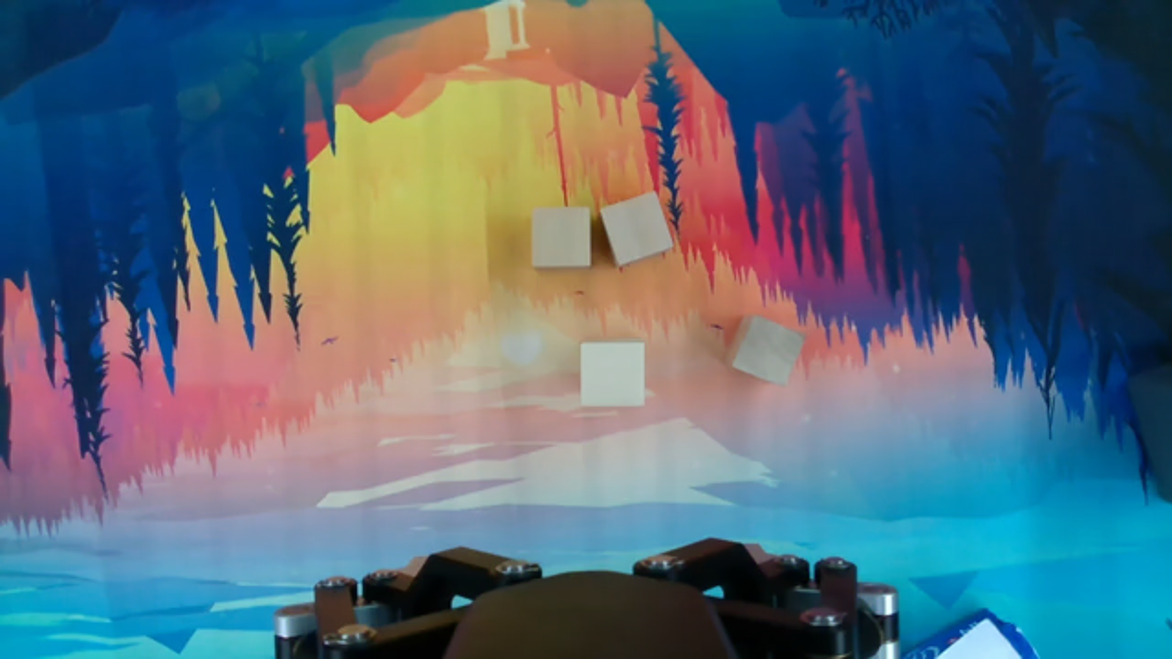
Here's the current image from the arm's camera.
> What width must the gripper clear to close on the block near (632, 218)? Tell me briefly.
Roughly 3.1 centimeters.
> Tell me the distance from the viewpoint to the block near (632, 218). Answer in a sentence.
I'd estimate 41.8 centimeters.
